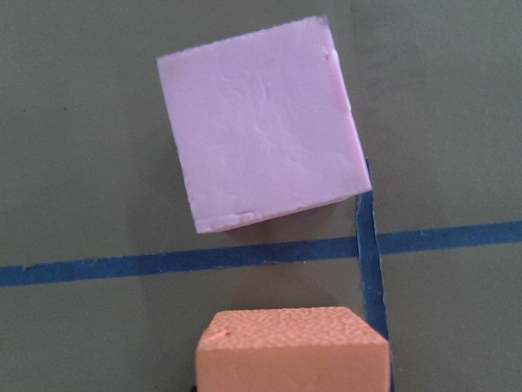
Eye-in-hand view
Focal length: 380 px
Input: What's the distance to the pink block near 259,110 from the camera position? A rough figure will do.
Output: about 13 centimetres
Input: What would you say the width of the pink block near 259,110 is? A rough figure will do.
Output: about 6 centimetres
